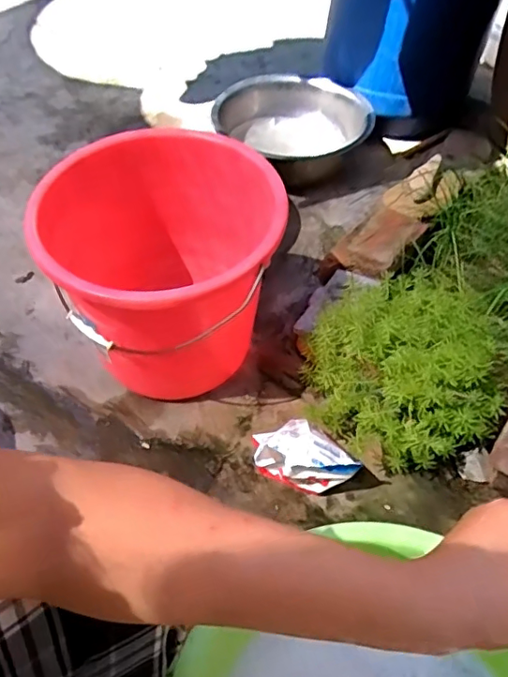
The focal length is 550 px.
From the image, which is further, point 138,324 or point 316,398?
point 316,398

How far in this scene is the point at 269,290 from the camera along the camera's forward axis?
116.0cm

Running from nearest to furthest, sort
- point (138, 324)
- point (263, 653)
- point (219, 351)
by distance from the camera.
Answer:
point (263, 653) → point (138, 324) → point (219, 351)

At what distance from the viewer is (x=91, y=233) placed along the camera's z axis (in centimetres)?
92.7

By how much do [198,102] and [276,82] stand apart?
1.002 ft

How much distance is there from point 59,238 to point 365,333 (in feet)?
1.714

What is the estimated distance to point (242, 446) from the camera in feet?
3.014

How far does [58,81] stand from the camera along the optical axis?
1777 mm

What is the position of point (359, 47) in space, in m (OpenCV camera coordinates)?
(0.236, -0.670, 1.355)

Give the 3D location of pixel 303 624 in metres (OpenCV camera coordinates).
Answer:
(0.025, 0.150, 0.279)

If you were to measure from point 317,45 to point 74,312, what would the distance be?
3.694ft

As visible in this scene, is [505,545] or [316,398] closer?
[505,545]

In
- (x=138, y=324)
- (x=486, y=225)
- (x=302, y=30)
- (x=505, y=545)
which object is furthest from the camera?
(x=302, y=30)

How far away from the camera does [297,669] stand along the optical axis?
0.632 meters

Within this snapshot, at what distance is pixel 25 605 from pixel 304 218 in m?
1.084

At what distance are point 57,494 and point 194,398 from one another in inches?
28.13

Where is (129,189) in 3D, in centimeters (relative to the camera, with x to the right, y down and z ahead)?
(-21.1, -24.6, 91.7)

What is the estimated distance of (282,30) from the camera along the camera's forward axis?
7.236 ft

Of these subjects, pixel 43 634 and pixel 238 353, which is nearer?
pixel 43 634

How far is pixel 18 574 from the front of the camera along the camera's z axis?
245mm

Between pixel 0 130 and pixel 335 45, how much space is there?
3.124 feet

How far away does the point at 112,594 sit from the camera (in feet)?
0.850

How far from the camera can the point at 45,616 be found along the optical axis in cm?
29.8
